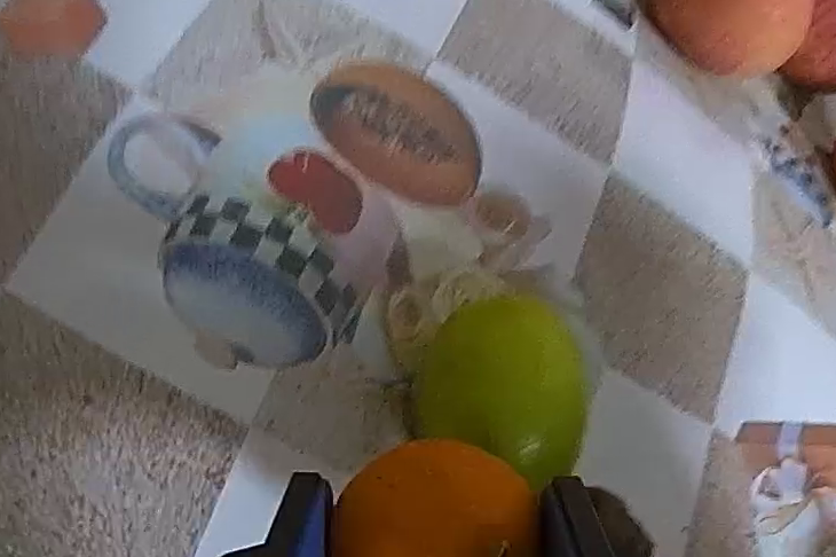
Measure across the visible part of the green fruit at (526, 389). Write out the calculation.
Physical span ≈ 3.8 cm
Opposite edges: (431, 346), (585, 416)
Apparent span = √((585 - 431)² + (416 - 346)²) = 169 px
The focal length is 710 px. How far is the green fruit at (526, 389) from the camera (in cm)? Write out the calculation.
Distance from the camera = focal length · physical span / apparent span = 710 · 3.8 / 169 = 16.0 cm
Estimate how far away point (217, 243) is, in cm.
16.5
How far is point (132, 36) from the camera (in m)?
0.169
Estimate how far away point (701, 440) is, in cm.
21.0
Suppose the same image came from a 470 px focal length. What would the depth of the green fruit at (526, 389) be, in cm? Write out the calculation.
Distance from the camera = focal length · physical span / apparent span = 470 · 3.8 / 169 = 10.6 cm
